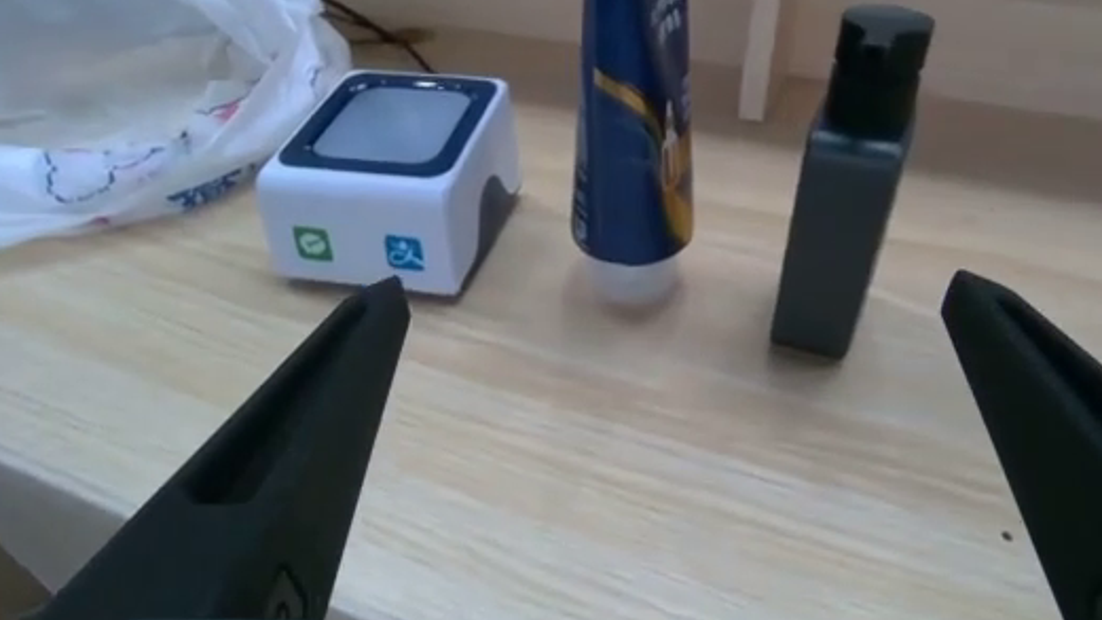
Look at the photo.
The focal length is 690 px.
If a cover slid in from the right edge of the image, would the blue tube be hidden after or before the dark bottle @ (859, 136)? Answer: After.
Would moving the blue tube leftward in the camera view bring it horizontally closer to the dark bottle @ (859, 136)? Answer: No.
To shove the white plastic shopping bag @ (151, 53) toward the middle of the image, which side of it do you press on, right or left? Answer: Left.
